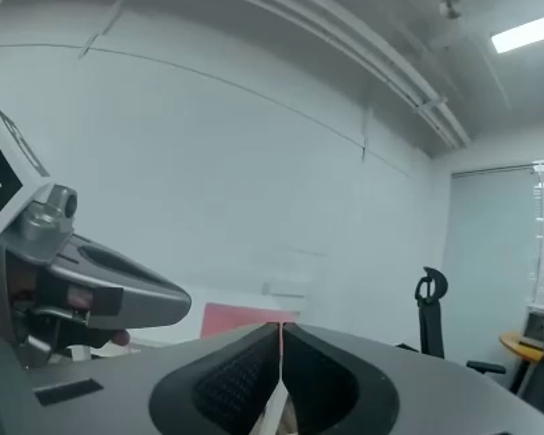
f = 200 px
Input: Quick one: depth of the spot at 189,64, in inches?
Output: It's 47.3 inches away.
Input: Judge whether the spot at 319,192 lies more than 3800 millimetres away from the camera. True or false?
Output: false
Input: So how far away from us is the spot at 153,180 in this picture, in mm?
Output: Close to 1150 millimetres.
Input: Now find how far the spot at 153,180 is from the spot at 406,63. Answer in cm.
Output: I get 205.3 centimetres.
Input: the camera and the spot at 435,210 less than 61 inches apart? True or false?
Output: false
